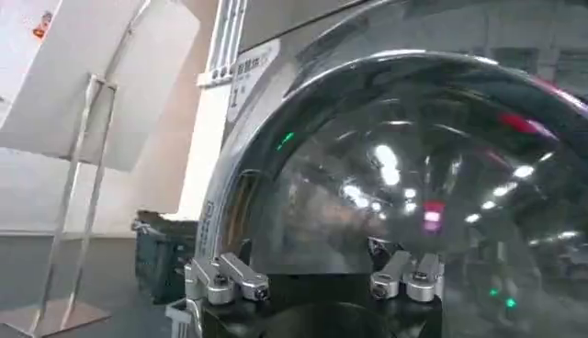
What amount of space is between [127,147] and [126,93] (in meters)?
0.266

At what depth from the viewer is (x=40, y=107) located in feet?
3.824

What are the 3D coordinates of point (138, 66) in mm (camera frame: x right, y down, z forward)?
(-746, -506, 1412)

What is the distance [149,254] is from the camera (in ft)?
5.412

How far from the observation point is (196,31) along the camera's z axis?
159.8cm

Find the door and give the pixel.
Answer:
[395, 156]

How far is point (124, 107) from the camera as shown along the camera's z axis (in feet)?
4.684

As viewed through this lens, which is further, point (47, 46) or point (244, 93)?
point (47, 46)

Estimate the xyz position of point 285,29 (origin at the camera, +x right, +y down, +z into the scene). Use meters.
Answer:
(-0.019, -0.222, 0.463)

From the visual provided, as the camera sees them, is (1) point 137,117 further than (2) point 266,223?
Yes

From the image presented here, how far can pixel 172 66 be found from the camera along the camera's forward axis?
1.557 m

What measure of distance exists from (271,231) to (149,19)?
137.9cm

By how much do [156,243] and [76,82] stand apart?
33.19 inches

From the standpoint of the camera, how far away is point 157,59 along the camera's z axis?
1.479 meters

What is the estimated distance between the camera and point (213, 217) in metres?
0.421

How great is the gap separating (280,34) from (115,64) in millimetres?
1199

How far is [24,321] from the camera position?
117.7cm

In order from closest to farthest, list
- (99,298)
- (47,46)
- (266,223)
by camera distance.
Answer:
(266,223), (47,46), (99,298)
